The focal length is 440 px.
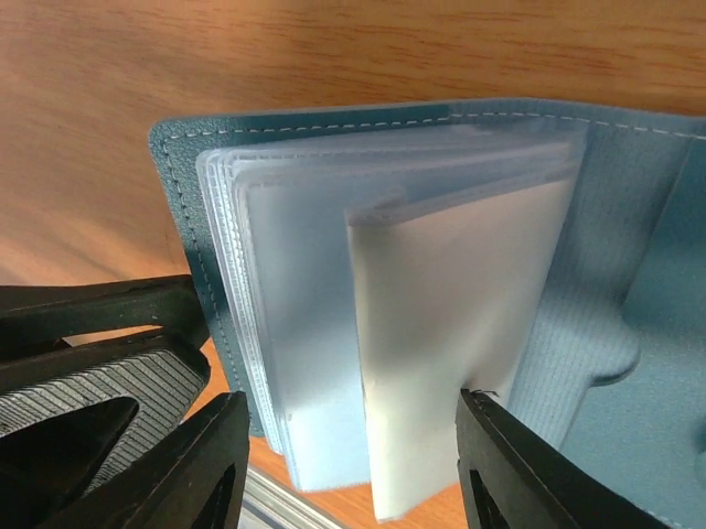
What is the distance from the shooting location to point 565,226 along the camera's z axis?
0.303ft

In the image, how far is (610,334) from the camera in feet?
0.326

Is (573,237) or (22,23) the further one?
(22,23)

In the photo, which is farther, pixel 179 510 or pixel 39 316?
pixel 39 316

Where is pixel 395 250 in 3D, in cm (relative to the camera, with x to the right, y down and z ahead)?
(0.8, -0.2, 7.4)

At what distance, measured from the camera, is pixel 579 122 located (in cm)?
8.0

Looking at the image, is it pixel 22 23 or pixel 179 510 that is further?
pixel 22 23

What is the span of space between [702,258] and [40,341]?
15.4 centimetres

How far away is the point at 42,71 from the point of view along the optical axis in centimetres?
17.0

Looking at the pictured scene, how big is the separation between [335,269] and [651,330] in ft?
0.231

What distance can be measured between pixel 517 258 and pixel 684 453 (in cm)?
7.1

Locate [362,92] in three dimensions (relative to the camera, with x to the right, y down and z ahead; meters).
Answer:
(0.003, -0.040, 0.102)

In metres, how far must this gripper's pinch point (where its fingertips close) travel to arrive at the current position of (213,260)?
0.049

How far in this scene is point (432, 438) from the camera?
10.4 cm

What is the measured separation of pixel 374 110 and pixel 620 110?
45mm

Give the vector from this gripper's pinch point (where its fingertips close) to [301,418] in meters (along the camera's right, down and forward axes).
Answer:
(-0.013, 0.005, 0.012)

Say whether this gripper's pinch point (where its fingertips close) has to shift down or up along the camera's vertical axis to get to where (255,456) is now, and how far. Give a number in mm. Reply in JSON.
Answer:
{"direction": "down", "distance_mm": 87}

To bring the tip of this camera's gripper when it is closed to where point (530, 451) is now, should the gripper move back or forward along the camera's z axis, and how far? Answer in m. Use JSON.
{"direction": "back", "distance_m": 0.030}

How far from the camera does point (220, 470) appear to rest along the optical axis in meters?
0.081

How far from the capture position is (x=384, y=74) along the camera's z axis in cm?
9.7

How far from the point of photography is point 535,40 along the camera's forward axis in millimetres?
78

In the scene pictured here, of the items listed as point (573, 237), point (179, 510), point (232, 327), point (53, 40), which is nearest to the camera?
point (179, 510)

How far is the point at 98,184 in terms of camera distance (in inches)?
7.59

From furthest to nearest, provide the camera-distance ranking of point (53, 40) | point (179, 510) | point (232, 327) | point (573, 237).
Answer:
point (53, 40) > point (232, 327) > point (573, 237) > point (179, 510)

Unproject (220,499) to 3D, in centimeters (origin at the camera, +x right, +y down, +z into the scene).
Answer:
(-2.5, 4.6, 8.3)

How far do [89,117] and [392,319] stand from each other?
15.5 cm

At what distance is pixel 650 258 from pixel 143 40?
0.147 metres
